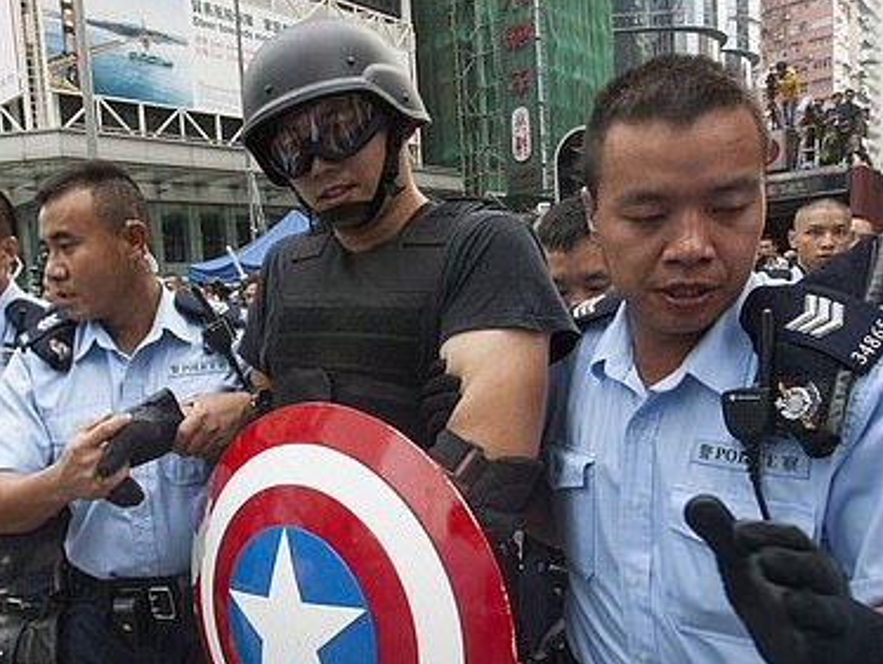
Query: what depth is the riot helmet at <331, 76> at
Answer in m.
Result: Around 1.45 metres.
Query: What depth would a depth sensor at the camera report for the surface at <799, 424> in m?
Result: About 1.14 metres from the camera.
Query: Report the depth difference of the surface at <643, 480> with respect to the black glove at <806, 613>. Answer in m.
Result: That's about 0.33 metres.
